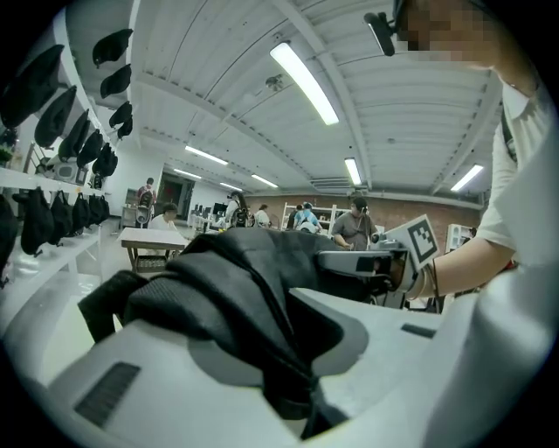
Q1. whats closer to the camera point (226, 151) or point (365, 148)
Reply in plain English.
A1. Of point (226, 151) and point (365, 148), the one in front from the camera's view is point (365, 148).

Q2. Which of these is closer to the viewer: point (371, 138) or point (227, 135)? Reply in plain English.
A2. Of point (227, 135) and point (371, 138), the one nearer the lens is point (371, 138).

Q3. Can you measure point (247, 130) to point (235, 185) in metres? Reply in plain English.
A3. distance from point (247, 130) to point (235, 185) is roughly 3.12 meters

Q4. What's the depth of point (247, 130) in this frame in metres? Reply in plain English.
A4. The distance from the camera to point (247, 130) is 2.29 meters.

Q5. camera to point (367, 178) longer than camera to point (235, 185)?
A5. Nope

